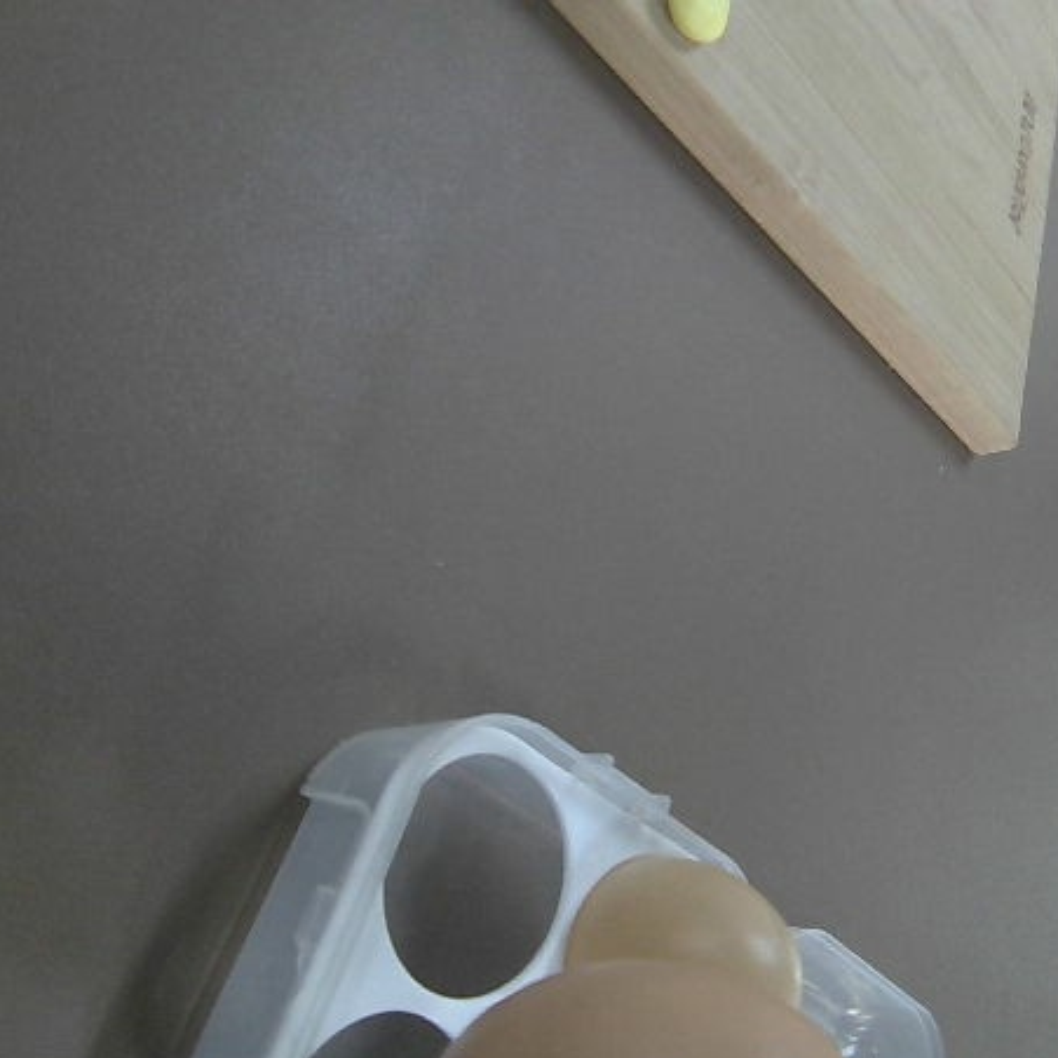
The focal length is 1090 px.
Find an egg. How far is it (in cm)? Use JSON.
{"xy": [662, 909], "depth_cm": 20.3}
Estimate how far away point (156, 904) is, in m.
0.186
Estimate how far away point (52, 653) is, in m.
0.179
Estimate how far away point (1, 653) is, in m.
0.174
